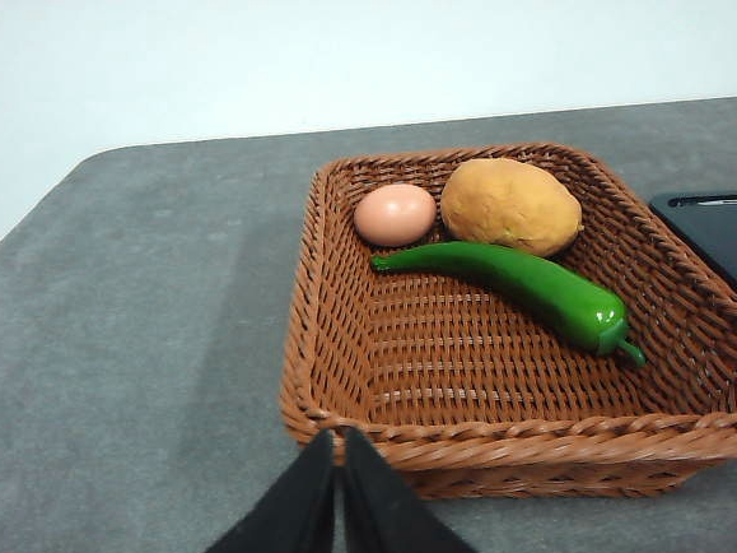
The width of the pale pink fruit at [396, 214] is 5.7 centimeters.
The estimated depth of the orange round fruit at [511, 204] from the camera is 35.7 centimeters.
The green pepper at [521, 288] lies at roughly 32.2 centimeters from the camera.
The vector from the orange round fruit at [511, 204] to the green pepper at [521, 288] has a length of 6.3 centimeters.
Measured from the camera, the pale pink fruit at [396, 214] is 39.8 centimeters away.
